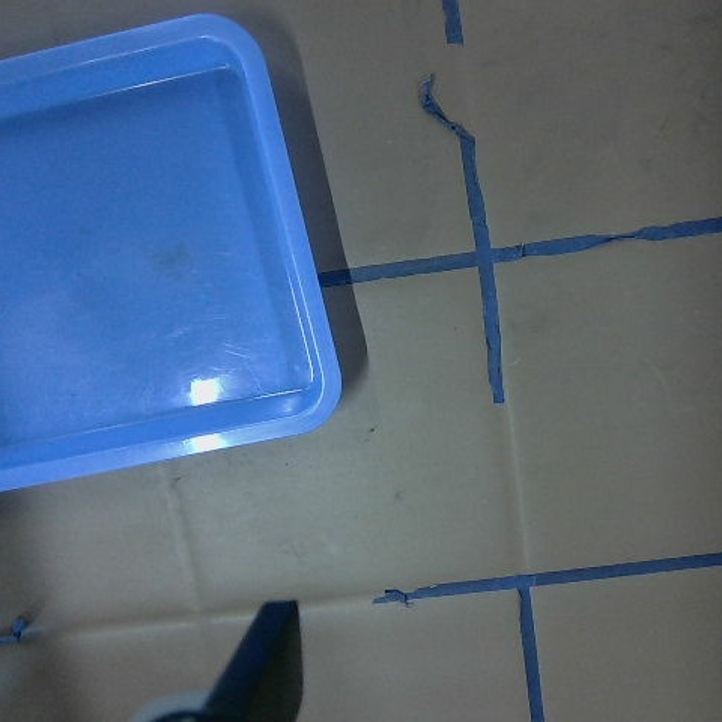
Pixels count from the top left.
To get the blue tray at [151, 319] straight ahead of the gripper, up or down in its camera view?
up

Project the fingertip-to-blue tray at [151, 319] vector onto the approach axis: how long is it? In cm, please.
32.7

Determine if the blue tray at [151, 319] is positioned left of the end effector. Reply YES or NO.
YES

